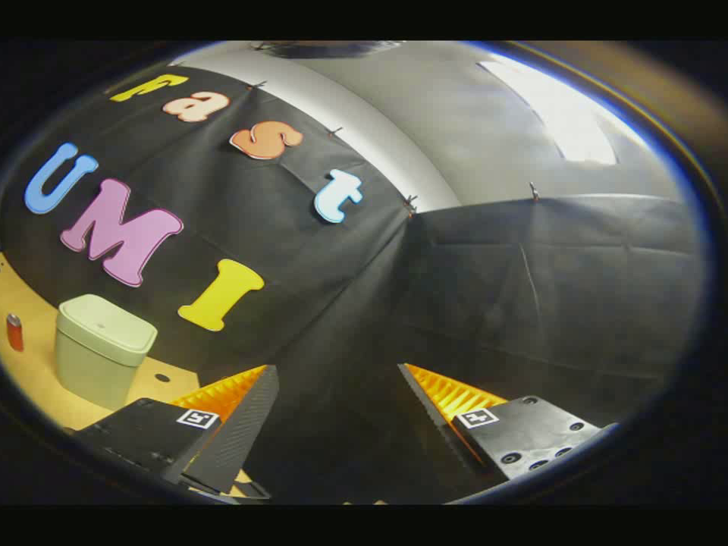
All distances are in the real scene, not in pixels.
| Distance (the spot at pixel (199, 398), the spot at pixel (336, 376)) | 0.79 m |
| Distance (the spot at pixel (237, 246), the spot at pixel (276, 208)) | 0.20 m |
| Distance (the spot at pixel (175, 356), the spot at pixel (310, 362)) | 0.49 m |
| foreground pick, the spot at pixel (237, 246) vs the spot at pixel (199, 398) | the spot at pixel (199, 398) |
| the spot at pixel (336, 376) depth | 0.78 m |
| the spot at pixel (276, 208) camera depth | 0.75 m |
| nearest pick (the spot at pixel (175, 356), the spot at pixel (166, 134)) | the spot at pixel (166, 134) |
